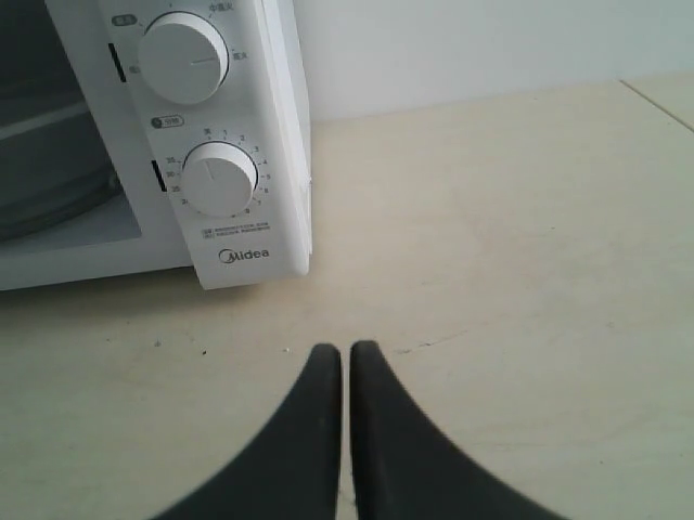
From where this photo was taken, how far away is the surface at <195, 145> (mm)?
327mm.
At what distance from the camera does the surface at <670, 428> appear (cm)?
28.4cm.
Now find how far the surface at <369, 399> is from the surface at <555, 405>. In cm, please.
25.3cm.
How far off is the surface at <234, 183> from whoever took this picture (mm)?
327mm.
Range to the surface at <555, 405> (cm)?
30.4cm.
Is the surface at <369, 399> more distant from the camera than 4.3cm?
Yes.
